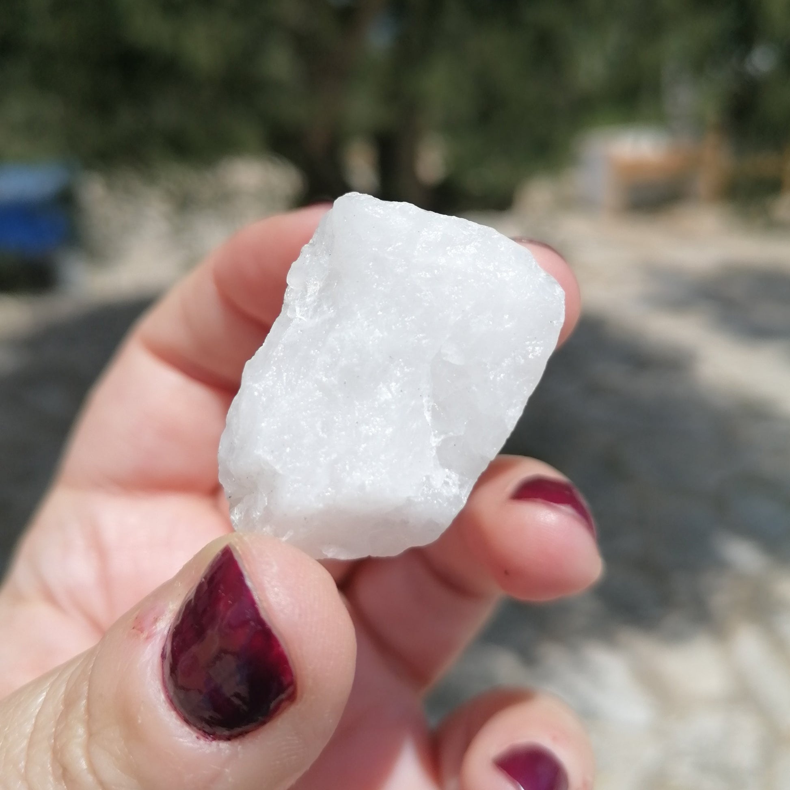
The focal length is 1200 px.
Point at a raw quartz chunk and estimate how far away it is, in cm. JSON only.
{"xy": [387, 379], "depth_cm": 12.5}
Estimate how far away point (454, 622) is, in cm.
15.4
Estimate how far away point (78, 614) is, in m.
0.147
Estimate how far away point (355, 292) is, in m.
0.127
